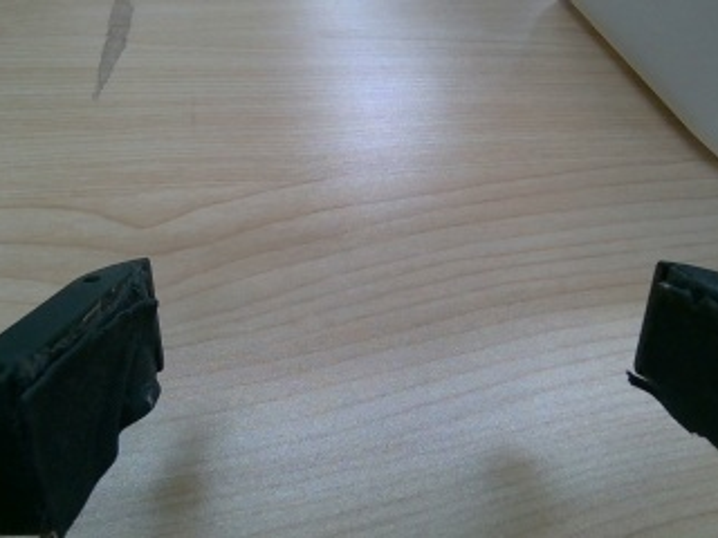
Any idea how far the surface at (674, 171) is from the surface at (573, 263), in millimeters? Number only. 70
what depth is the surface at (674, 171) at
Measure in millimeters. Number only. 182
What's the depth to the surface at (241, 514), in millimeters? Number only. 99
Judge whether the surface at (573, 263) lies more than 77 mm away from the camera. yes
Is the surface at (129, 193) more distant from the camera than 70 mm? yes
